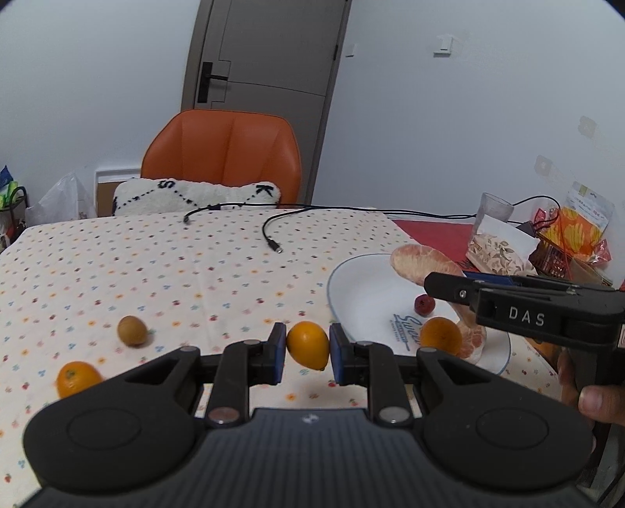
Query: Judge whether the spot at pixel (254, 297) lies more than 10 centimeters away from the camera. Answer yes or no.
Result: yes
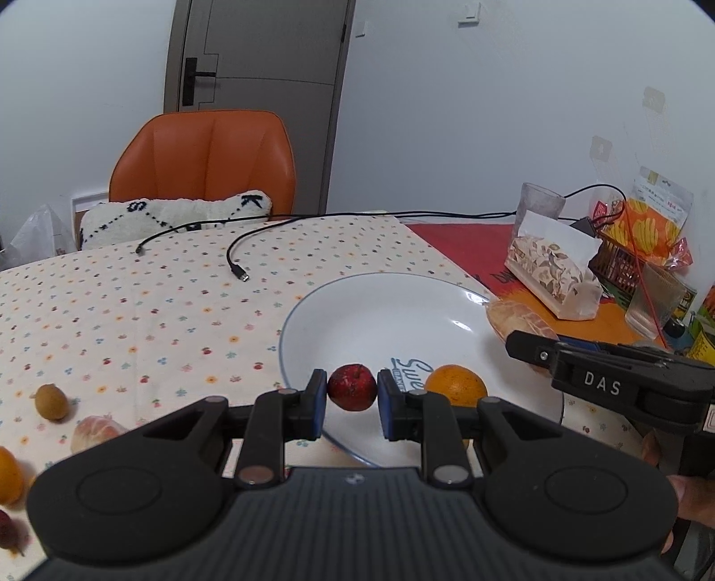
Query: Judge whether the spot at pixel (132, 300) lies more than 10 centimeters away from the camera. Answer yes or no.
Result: yes
